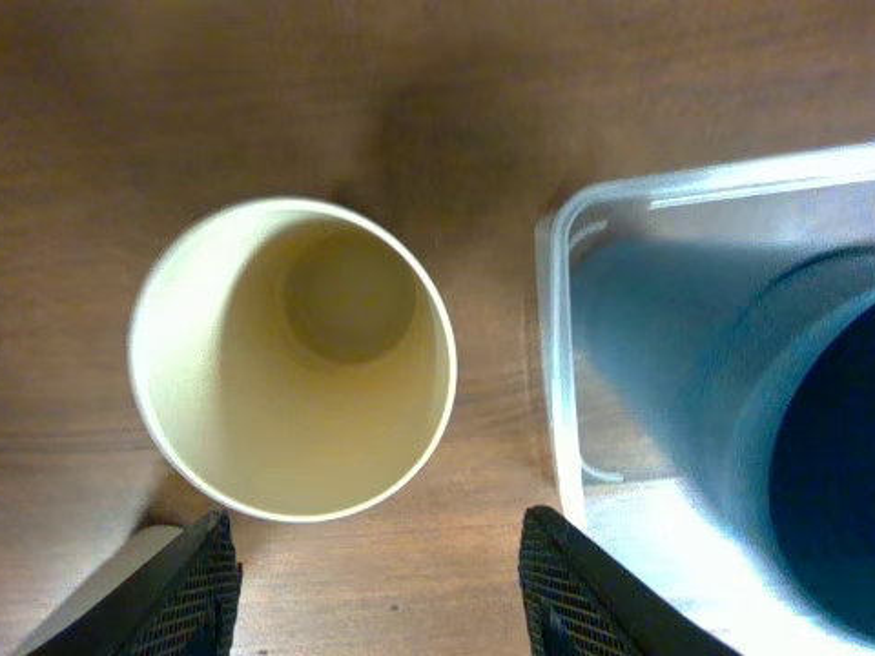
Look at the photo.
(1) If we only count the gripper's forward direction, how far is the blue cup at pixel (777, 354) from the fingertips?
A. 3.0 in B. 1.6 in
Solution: B
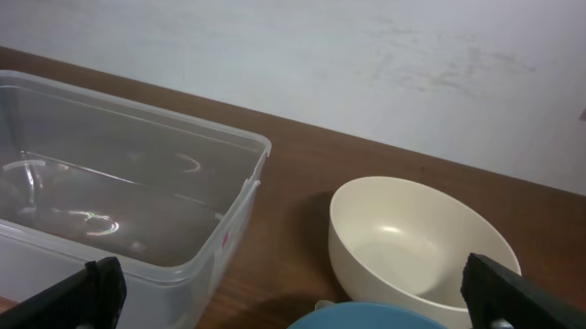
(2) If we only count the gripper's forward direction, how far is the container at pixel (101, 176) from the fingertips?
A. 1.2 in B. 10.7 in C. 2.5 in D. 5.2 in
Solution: B
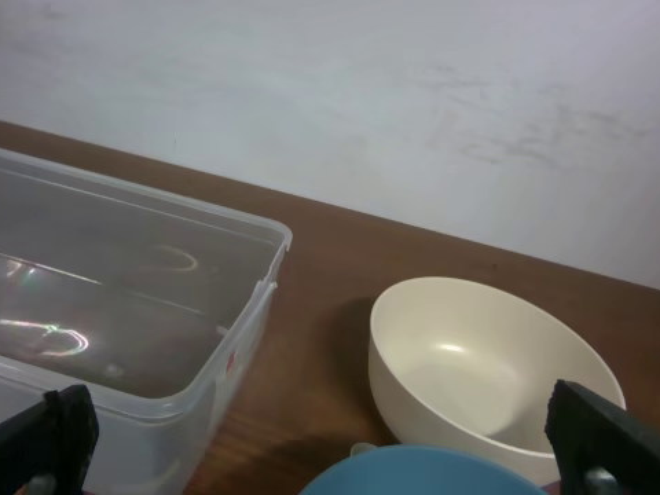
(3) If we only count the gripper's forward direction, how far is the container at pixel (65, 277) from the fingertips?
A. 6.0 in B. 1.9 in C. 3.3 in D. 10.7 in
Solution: D
